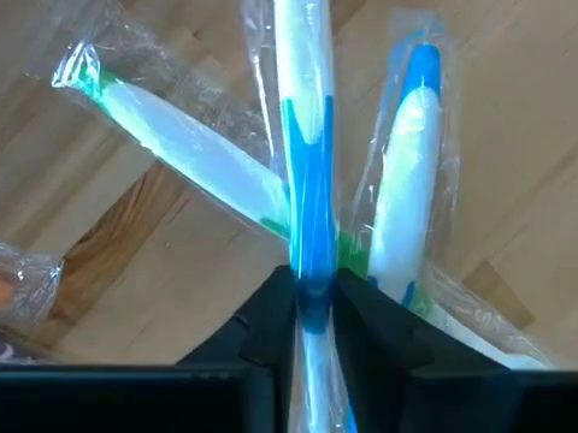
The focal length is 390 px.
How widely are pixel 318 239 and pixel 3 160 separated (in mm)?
83

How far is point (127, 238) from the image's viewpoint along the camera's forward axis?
10.7cm

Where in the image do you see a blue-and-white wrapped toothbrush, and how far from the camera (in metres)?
(305, 156), 0.094 metres

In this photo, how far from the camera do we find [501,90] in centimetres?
11.9

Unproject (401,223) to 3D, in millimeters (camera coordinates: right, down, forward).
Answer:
(28, 2, 100)

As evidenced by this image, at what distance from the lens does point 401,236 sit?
0.100 metres

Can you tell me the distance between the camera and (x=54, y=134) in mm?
98

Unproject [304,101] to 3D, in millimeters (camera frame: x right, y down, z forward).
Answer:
(4, -28, 94)

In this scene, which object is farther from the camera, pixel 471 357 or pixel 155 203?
pixel 155 203

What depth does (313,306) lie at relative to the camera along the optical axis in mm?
95

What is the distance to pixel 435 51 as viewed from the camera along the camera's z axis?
10.5 centimetres

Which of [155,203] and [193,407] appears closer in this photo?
[193,407]

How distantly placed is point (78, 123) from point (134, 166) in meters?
0.017

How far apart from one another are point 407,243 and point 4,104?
4.25 inches

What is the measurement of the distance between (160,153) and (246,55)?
0.113 ft

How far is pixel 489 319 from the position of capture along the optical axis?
0.134 meters

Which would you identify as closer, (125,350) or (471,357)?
(471,357)

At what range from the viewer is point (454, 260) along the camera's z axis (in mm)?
128
